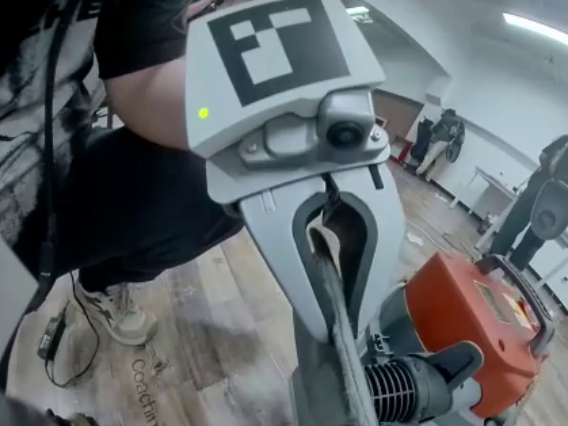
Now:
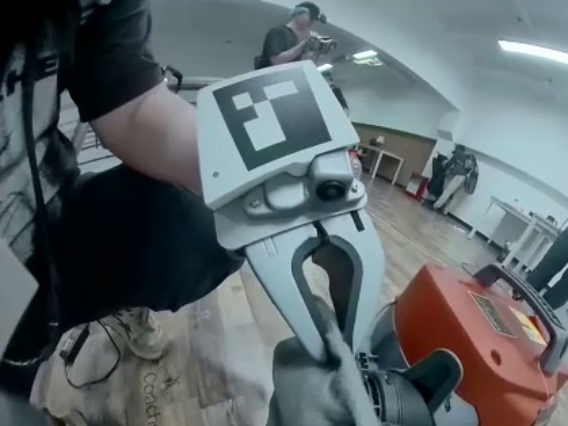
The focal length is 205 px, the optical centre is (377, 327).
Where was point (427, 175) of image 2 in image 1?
[411, 139]
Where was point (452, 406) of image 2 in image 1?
[464, 385]
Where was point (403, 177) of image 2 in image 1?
hidden
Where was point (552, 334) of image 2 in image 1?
[542, 324]
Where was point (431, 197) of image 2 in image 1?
[414, 162]
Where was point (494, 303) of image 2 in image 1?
[492, 290]
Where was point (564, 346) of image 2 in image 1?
[551, 334]
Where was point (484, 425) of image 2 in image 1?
[485, 397]
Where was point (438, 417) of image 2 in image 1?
[455, 394]
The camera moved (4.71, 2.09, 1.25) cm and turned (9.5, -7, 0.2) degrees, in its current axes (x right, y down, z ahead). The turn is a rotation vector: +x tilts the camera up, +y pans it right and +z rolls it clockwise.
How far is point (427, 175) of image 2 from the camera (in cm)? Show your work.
In image 1: (411, 139)
Lens distortion: too large to triangulate
Depth by eye ≈ 361.3 cm
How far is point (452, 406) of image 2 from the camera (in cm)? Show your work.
In image 1: (464, 385)
Lens distortion: small
Without the rotation = (464, 385) rotated by (-9.5, 7, -0.2) degrees = (503, 429)
Disparity in x = 503 - 452 = 51 px
Pixels from centre = 503 - 377 = 126 px
Depth = (focal length × move right - pixels from centre × move ahead) / disparity = (205 × 4.71 - 126 × 1.25) / 51 = (965.55 - 157.5) / 51 = 808.05 / 51 = 15.8 cm
